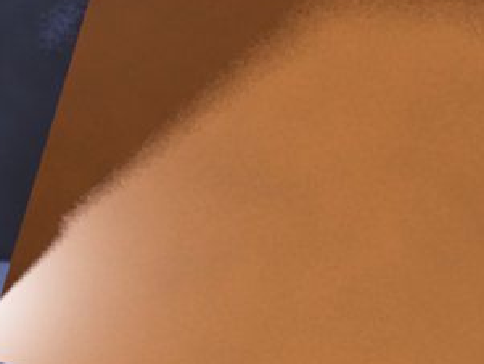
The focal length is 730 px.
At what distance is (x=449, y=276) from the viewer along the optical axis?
0.397 feet

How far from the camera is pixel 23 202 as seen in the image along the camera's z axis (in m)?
0.132

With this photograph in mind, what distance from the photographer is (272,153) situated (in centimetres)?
11.6

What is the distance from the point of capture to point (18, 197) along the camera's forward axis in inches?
5.17

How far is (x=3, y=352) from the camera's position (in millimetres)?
134

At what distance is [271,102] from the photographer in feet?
0.372

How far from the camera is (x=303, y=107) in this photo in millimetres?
113
